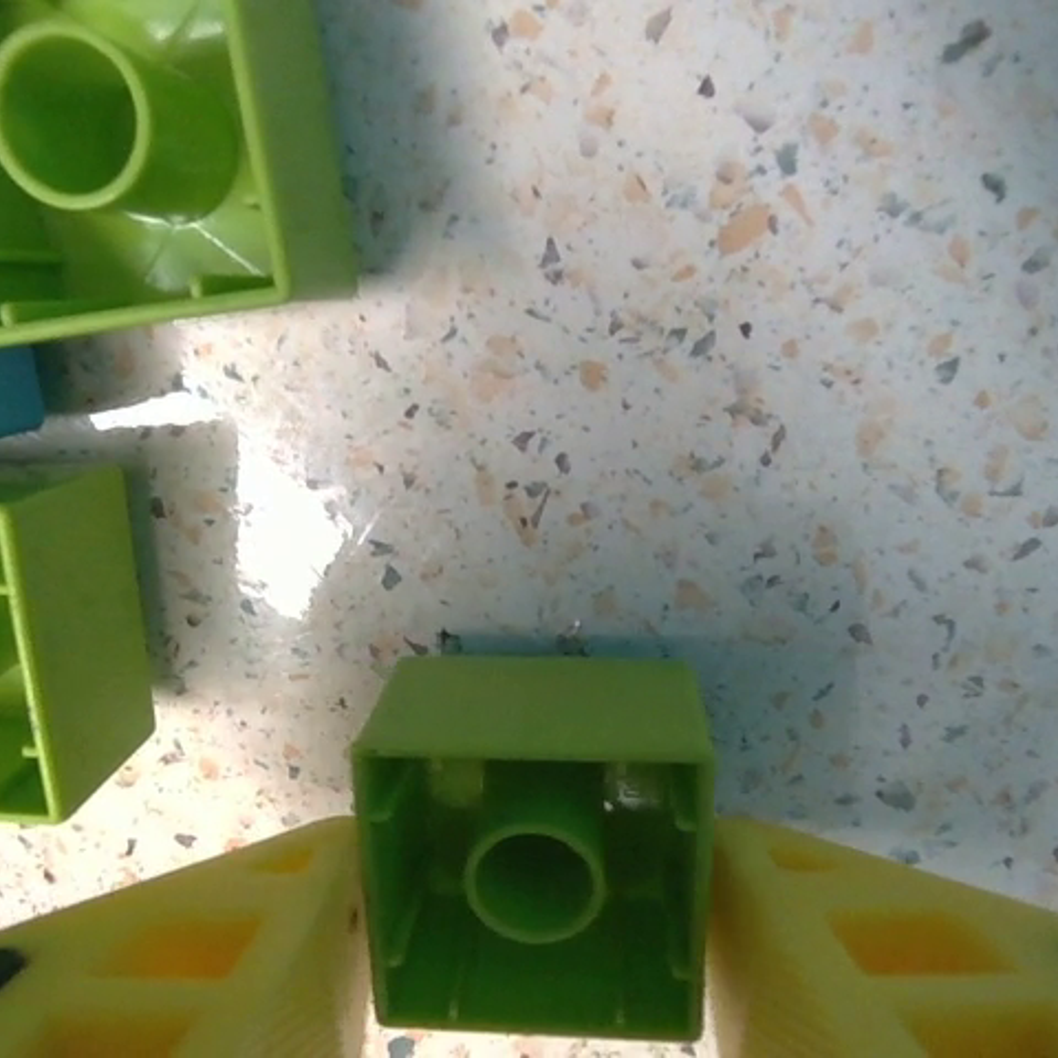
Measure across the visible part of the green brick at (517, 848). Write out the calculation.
Actual size ≈ 3.2 cm
Opposite edges: (362, 848), (710, 848)
Size in pixels = 710 − 362 = 348 px
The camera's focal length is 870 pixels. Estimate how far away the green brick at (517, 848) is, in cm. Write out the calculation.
Distance = focal length × actual size / size in pixels = 870 × 3.2 / 348 = 8.0 cm
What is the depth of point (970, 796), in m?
0.097
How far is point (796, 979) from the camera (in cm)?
6.2
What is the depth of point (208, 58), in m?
0.078
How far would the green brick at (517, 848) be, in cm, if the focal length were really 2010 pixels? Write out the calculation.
Distance = focal length × actual size / size in pixels = 2010 × 3.2 / 348 = 18.5 cm
